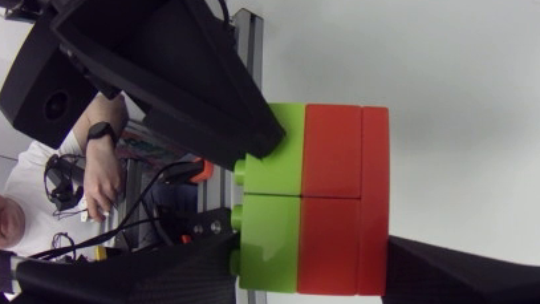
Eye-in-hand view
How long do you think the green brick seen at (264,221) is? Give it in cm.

3.6

